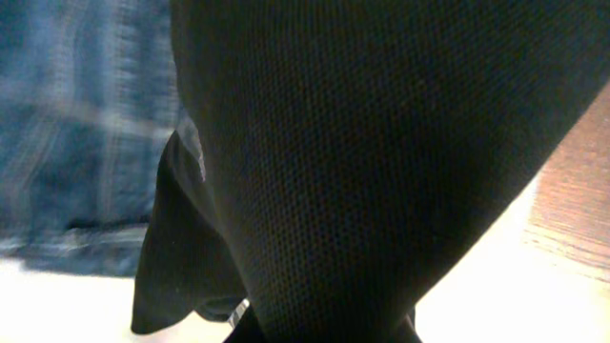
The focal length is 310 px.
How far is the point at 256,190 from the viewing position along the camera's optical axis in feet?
0.211

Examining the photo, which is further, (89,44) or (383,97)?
(89,44)

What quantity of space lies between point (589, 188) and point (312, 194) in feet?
0.921

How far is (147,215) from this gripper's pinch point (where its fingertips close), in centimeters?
15.8

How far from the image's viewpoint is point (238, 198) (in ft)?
0.219

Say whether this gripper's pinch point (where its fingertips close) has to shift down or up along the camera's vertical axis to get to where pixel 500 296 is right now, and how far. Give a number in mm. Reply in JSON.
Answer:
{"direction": "down", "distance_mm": 75}

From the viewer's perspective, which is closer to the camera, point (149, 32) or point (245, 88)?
point (245, 88)

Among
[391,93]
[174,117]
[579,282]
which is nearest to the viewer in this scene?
[391,93]

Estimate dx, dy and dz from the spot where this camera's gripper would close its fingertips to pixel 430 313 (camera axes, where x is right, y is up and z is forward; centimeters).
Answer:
(11.7, -9.7, 18.6)

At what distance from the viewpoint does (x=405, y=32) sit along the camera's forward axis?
5.2cm

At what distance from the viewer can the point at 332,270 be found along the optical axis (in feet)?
0.205

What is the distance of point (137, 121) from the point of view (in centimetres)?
19.8

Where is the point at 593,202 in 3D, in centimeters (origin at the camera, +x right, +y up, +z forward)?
(22.5, -2.5, 23.7)

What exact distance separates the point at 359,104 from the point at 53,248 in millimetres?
234

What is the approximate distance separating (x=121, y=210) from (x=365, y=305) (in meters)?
0.197

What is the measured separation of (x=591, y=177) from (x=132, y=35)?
33.4cm

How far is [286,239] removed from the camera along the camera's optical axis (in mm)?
64

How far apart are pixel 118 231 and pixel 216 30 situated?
19.2cm

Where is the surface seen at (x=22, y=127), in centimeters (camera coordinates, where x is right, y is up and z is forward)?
(-17.3, 2.7, 18.9)

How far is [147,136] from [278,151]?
0.174 m

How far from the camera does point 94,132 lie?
0.197m

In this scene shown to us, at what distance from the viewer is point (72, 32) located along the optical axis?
17.7 centimetres

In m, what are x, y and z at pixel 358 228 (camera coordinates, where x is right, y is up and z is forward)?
(0.011, -0.011, 0.060)

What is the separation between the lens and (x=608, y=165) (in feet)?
0.756

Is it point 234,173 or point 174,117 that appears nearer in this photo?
point 234,173

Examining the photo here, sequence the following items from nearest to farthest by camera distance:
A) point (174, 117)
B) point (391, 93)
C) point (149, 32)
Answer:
point (391, 93) → point (149, 32) → point (174, 117)

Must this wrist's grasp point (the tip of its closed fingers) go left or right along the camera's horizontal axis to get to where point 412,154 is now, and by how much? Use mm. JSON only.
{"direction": "right", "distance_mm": 20}
